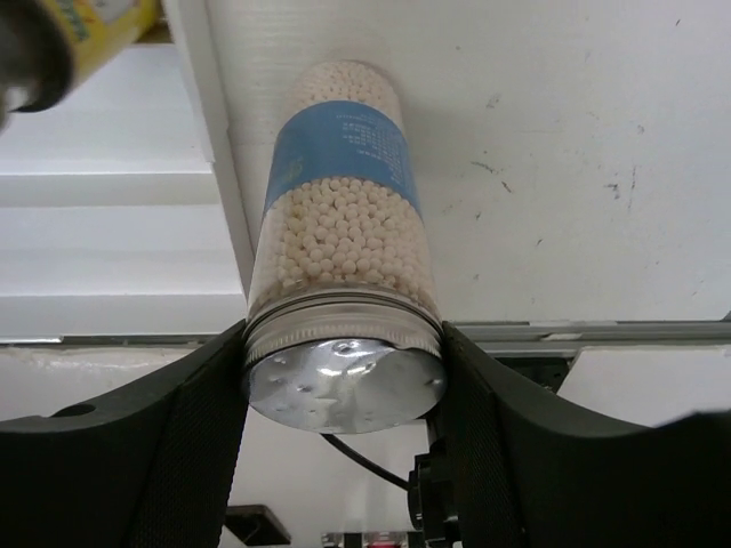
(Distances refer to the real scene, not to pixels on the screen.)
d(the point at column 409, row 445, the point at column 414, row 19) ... 44.1 centimetres.
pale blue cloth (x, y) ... Pale blue cloth not found.
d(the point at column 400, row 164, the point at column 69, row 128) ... 18.4 centimetres.
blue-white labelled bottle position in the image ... column 340, row 217
